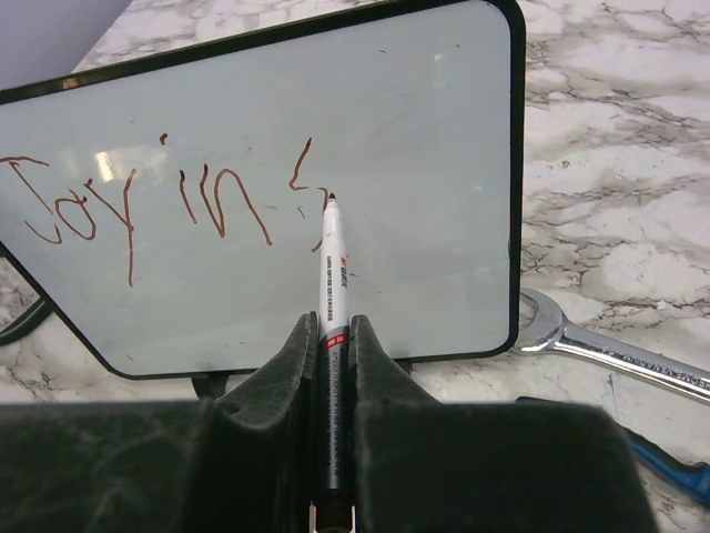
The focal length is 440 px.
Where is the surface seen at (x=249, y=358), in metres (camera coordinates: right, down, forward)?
(-0.077, 0.062, 0.304)

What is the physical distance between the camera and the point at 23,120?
202 millimetres

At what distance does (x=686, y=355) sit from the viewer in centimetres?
27.3

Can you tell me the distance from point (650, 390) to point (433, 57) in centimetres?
24.1

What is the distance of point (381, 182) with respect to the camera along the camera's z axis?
215 millimetres

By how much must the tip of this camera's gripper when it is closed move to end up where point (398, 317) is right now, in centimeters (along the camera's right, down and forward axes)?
(3.1, 0.9, 11.8)

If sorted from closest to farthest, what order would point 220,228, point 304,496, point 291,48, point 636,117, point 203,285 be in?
point 304,496, point 291,48, point 220,228, point 203,285, point 636,117

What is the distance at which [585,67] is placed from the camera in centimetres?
39.8

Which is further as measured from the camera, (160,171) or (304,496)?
(160,171)

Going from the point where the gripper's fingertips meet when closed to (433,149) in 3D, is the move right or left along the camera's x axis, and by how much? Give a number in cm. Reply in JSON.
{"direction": "right", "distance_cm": 4.1}

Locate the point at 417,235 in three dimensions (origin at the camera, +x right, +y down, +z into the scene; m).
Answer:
(0.031, -0.018, 0.231)

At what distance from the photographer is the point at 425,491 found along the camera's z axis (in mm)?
30

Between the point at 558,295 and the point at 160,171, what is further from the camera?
the point at 558,295

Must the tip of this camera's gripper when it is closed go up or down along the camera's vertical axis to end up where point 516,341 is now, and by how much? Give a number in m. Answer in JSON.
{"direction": "down", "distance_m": 0.029}

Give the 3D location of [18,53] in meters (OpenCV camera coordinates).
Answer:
(-0.449, -0.285, 0.567)

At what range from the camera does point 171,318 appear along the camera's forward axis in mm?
284

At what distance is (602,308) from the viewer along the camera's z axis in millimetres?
298

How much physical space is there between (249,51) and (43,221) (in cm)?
16.2

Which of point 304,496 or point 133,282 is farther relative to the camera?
point 133,282

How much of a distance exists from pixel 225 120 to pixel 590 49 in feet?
1.232

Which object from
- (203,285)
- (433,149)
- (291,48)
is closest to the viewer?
(291,48)

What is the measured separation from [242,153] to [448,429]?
0.654 ft

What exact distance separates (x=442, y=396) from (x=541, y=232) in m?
0.147

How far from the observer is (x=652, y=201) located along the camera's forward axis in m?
0.325

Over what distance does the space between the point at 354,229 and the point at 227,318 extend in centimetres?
10.8

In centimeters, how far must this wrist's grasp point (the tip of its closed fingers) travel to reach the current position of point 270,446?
9.5

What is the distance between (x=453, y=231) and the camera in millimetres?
229
